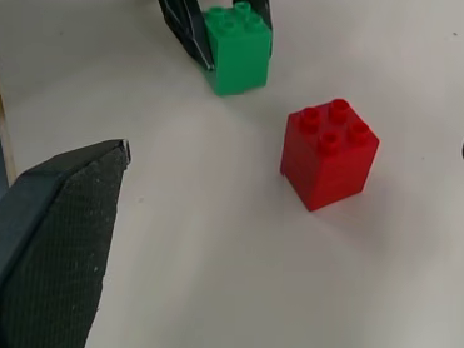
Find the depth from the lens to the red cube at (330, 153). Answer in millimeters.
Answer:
~206mm.
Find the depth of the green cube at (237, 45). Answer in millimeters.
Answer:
~265mm.
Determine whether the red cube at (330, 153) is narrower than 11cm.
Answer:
Yes.
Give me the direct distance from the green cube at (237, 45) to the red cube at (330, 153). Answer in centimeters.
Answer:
~9.0cm.
